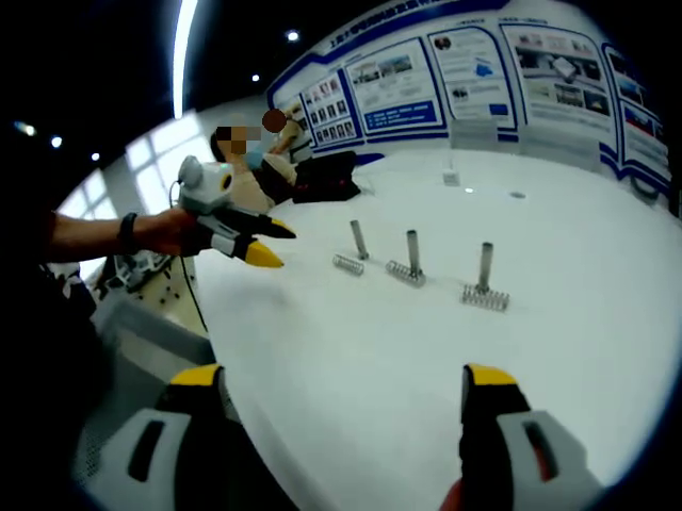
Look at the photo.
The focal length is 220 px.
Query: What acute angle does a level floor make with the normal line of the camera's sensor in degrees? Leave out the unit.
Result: 30
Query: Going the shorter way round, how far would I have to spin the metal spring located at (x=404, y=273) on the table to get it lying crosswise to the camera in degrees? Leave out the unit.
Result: 51
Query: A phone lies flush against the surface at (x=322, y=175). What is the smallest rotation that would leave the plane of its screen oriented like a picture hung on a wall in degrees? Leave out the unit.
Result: 33
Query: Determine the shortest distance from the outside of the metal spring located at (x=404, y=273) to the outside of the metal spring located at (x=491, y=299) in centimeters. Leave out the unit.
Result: 5.0
